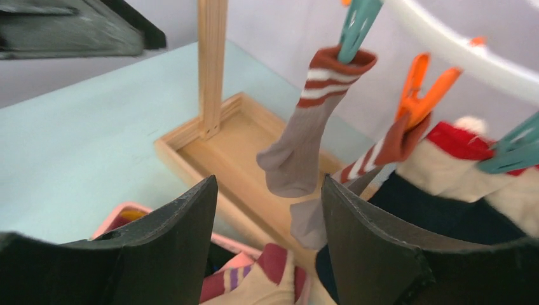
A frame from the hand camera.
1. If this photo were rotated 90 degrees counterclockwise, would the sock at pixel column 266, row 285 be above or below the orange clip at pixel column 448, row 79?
below
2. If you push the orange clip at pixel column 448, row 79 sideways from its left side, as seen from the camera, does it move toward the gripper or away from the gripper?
away from the gripper
